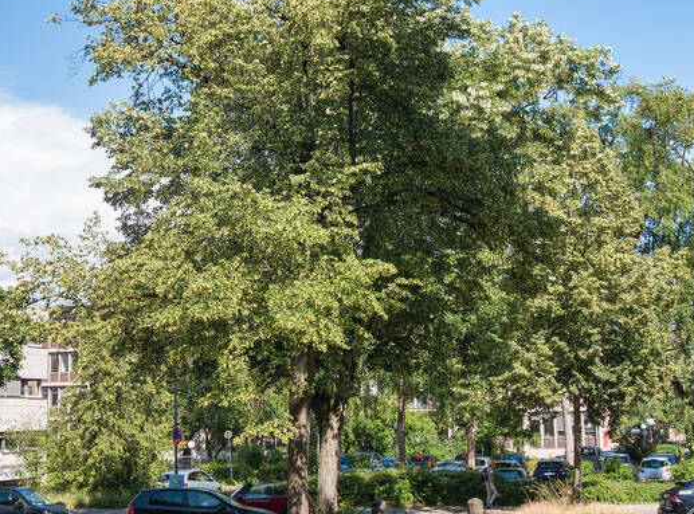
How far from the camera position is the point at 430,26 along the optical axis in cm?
1822

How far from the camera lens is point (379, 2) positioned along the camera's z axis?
17.4m

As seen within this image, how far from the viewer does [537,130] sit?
65.1 ft

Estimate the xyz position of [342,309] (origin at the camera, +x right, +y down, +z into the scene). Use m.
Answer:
(-0.08, 1.02, 16.31)

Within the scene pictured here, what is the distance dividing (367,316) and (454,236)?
3987mm

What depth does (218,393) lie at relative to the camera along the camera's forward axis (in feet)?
51.4

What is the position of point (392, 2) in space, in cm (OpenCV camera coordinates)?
(105, -585, 1874)

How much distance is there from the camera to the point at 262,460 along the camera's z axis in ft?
189

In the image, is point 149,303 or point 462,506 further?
point 462,506

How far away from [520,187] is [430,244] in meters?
2.97

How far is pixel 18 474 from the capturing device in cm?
4383

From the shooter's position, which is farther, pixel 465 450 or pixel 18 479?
pixel 465 450

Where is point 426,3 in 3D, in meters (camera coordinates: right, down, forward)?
(1.92, -6.14, 19.80)

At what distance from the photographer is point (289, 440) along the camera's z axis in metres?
18.6

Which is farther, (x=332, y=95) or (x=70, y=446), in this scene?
(x=70, y=446)

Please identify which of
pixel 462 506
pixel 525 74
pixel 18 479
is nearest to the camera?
pixel 525 74

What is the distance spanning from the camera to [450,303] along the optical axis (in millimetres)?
21579

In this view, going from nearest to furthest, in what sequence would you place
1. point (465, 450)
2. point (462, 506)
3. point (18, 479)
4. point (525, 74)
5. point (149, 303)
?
point (149, 303) < point (525, 74) < point (462, 506) < point (18, 479) < point (465, 450)

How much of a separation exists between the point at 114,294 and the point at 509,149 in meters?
9.01

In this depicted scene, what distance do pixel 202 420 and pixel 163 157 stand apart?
45479 mm

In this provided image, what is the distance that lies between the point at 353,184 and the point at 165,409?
30.1 m

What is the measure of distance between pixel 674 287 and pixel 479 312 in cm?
1350

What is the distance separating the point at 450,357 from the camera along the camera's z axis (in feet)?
74.2
